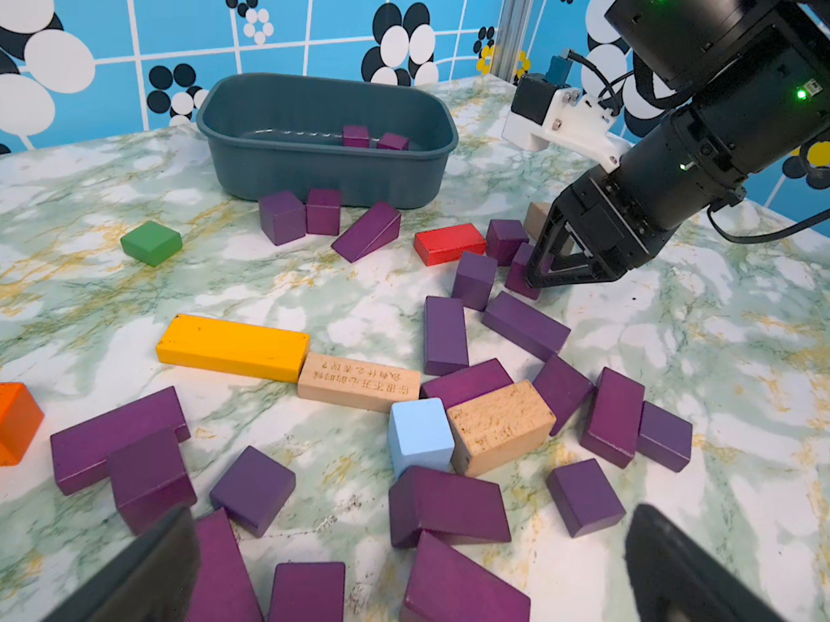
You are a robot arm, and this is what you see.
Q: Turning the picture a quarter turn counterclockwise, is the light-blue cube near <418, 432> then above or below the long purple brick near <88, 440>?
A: above
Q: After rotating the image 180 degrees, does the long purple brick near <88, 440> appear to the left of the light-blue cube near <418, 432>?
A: no
